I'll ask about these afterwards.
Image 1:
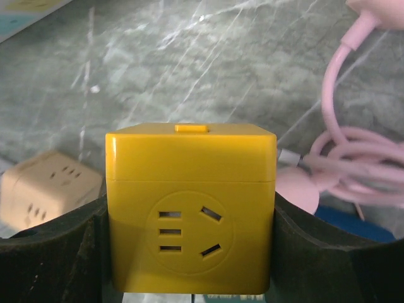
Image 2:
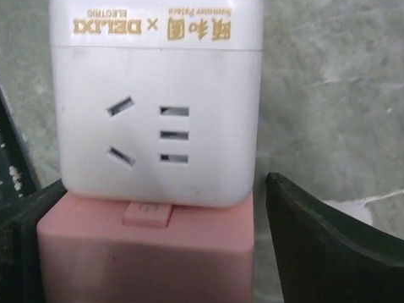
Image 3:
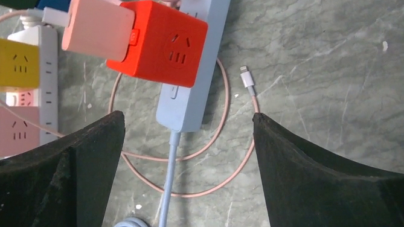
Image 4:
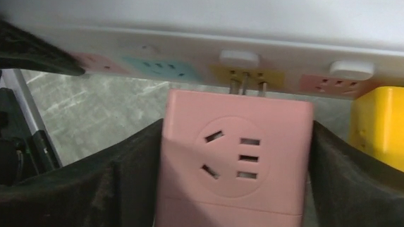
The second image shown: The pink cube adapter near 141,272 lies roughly 6.1 centimeters from the fingertips.
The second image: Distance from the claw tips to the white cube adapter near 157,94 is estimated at 6.6 centimeters.
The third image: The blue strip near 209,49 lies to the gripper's right.
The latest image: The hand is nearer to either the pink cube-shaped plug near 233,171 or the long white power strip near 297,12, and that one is the pink cube-shaped plug.
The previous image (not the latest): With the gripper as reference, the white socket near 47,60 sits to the left.
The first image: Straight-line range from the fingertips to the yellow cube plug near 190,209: 5.4 centimeters.
